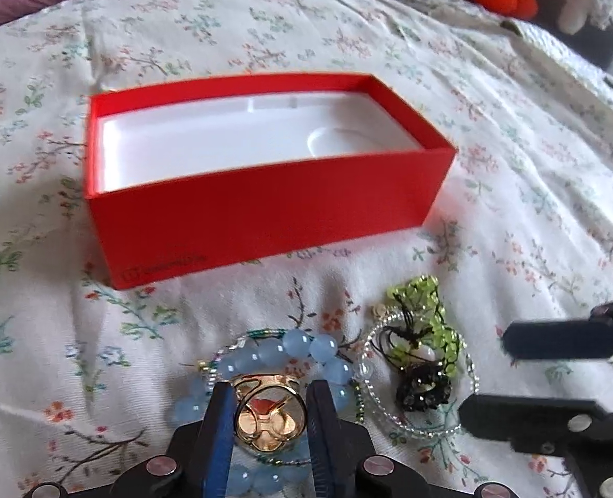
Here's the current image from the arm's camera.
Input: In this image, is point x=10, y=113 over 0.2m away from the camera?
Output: yes
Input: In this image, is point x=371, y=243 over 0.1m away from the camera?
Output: yes
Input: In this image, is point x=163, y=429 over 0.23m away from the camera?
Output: no
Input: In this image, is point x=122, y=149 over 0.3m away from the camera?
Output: no
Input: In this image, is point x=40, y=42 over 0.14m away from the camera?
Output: yes
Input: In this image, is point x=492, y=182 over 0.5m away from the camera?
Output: no
